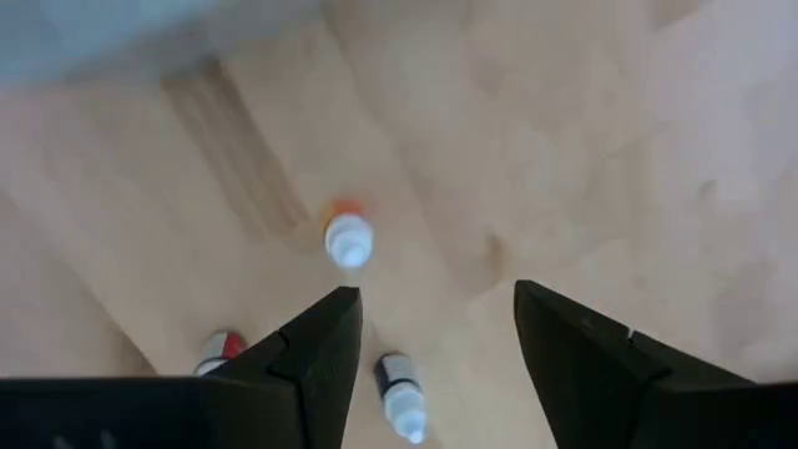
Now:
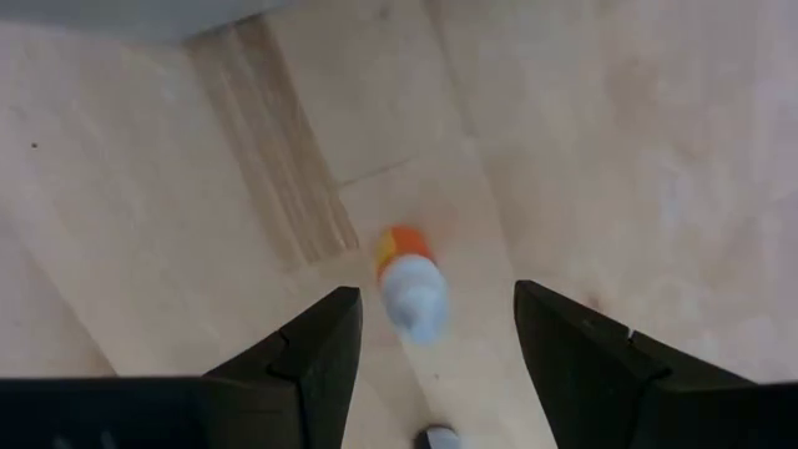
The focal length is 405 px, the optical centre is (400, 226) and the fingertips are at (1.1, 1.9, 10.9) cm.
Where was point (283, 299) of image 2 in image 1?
[256, 266]
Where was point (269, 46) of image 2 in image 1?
[224, 78]
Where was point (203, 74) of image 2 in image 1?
[177, 103]
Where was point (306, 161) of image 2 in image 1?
[262, 159]
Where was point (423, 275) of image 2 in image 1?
[357, 228]
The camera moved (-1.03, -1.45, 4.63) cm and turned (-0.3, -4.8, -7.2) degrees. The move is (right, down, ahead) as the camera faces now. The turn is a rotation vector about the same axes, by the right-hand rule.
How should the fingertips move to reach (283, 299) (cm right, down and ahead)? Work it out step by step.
Same point in image 1: (256, 266)
Lens distortion: small
With the camera's turn undone = (256, 266) rotated by (0.3, 4.8, 7.2) degrees = (290, 247)
Parallax in y = 247 - 299 = -52 px
Pixels from centre = 247 - 226 = 21 px
Depth = (focal length × move down - pixels from centre × move ahead) / parallax = (405 × (-1.45) - 21 × 4.63) / (-52) = (-587.25 - 97.23) / (-52) = -684.48 / (-52) = 13.2 cm
Right of the camera = (x - centre x) × depth / focal length = (283 - 400) × 13.2 / 405 = -3.8 cm
Down from the camera = (y - centre y) × depth / focal length = (299 - 226) × 13.2 / 405 = 2.4 cm
Offset = (right, down, depth) - fingertips = (-3.8, 2.4, 13.2) - (1.1, 1.9, 10.9) = (-4.9, 0.5, 2.3) cm
Between the fingers? no
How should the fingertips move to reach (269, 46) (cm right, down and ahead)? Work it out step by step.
Same point in image 1: (224, 78)
Lens distortion: small
With the camera's turn undone = (224, 78) rotated by (0.3, 4.8, 7.2) degrees = (282, 62)
Parallax in y = 62 - 46 = 16 px
Pixels from centre = 62 - 226 = -164 px
Depth = (focal length × move down - pixels from centre × move ahead) / parallax = (405 × (-1.45) - (-164) × 4.63) / 16 = (-587.25 - (-759.32)) / 16 = 172.07 / 16 = 10.8 cm
Right of the camera = (x - centre x) × depth / focal length = (269 - 400) × 10.8 / 405 = -3.5 cm
Down from the camera = (y - centre y) × depth / focal length = (46 - 226) × 10.8 / 405 = -4.8 cm
Offset = (right, down, depth) - fingertips = (-3.5, -4.8, 10.8) - (1.1, 1.9, 10.9) = (-4.6, -6.7, -0.1) cm
Between the fingers? no
